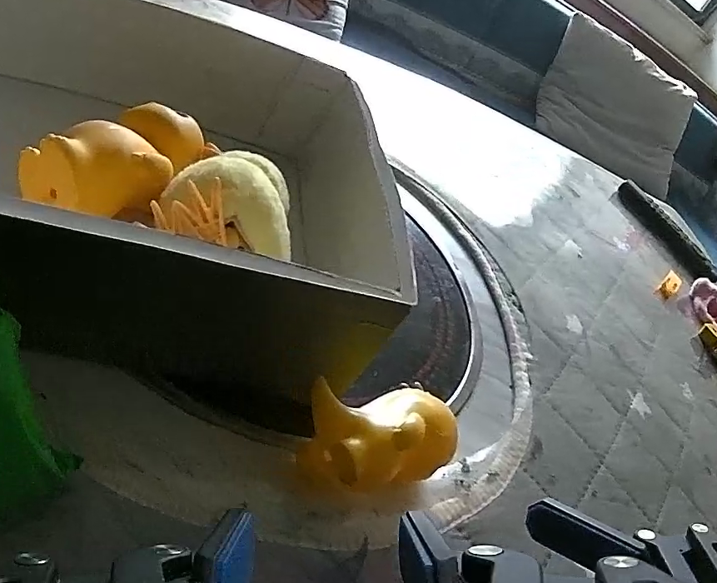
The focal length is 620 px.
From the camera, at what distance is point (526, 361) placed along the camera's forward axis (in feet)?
1.172

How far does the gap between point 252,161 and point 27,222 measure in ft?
0.395

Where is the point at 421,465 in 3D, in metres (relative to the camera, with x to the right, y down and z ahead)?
(0.025, 0.067, 0.233)

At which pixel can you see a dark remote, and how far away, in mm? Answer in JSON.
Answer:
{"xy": [666, 227], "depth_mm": 670}

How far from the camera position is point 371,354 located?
9.24 inches

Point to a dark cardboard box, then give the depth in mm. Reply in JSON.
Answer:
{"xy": [75, 290], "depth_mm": 187}

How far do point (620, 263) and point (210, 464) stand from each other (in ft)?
1.479

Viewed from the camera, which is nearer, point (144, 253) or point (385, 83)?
point (144, 253)

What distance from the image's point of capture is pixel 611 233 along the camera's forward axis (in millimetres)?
582

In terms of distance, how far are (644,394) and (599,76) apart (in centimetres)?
176.3

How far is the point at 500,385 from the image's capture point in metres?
0.334

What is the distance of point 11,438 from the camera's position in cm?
15.0

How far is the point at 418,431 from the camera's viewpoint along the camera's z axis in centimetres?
22.6

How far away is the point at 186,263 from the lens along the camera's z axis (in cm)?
18.6

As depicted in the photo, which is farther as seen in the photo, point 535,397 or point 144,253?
point 535,397

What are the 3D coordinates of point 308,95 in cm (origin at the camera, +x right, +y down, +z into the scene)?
(-2.8, -11.5, 34.9)

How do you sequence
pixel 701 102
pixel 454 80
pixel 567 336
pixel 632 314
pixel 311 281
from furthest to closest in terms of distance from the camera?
pixel 701 102 > pixel 454 80 > pixel 632 314 > pixel 567 336 > pixel 311 281

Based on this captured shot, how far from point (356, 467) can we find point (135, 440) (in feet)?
0.259

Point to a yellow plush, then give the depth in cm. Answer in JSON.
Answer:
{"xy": [241, 202], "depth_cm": 23.5}

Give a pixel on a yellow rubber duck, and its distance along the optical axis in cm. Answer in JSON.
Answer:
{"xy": [379, 444], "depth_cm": 21.3}

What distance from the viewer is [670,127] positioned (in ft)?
6.349
